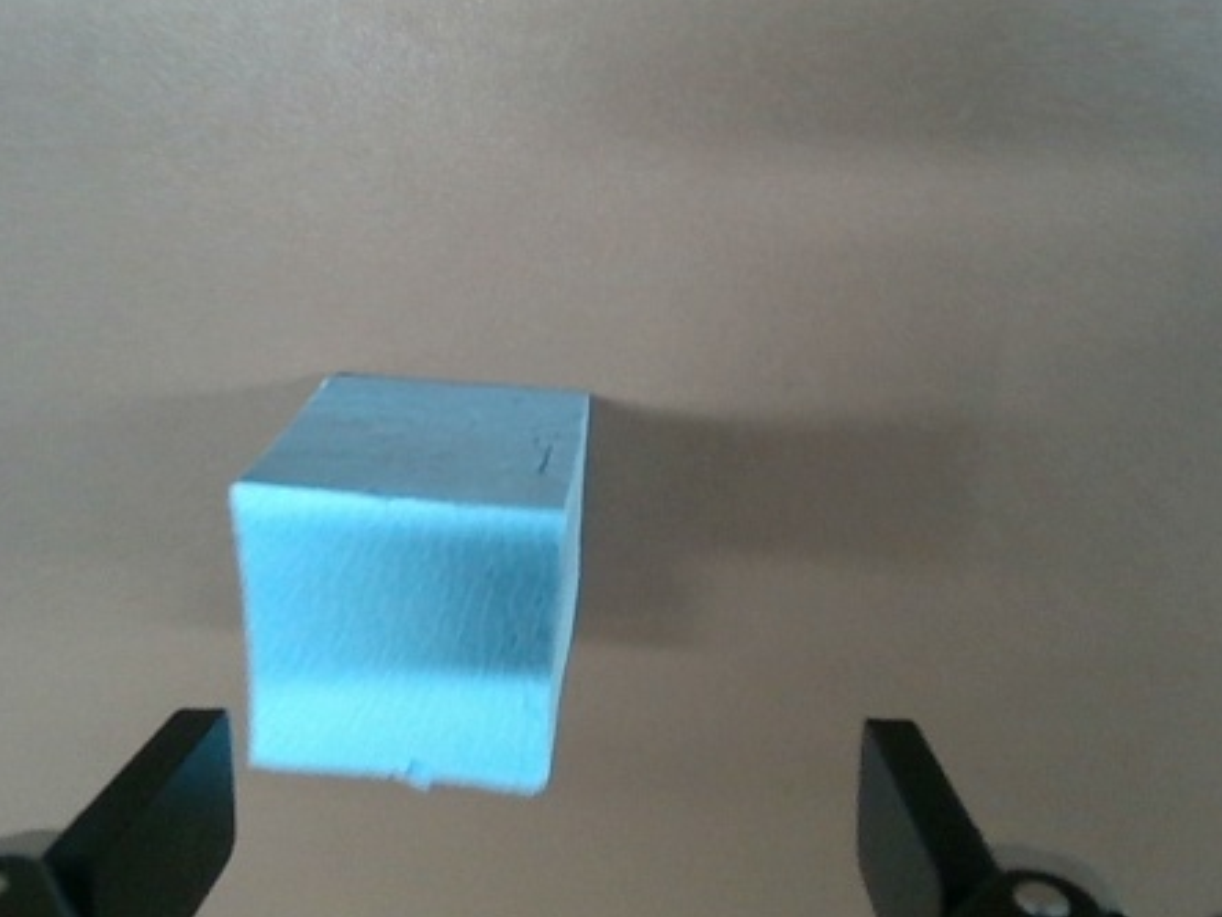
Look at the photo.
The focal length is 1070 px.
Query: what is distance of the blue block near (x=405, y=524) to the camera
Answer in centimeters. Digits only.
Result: 17.6
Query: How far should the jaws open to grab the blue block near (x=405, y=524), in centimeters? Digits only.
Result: 5.6
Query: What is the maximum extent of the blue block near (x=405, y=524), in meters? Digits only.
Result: 0.080
